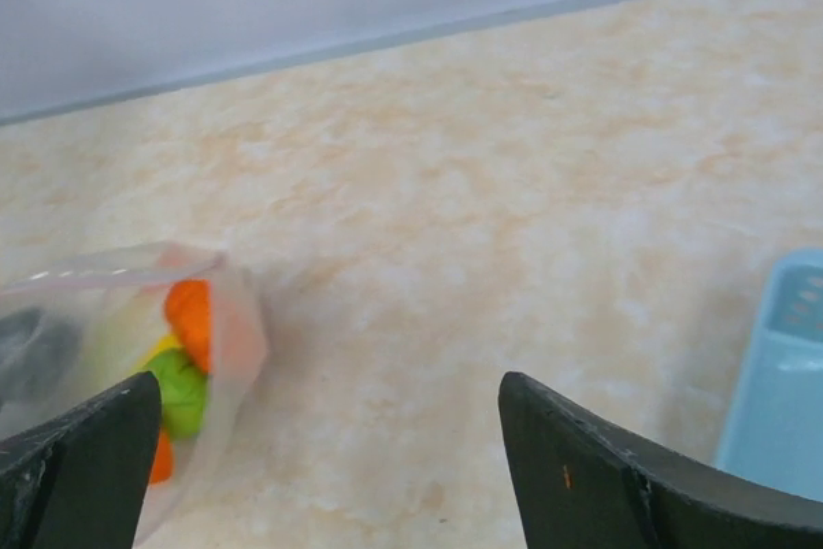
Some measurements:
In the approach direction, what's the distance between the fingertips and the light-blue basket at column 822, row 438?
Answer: That'd be 7.8 centimetres.
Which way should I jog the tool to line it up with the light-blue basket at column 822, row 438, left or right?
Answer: Should be right.
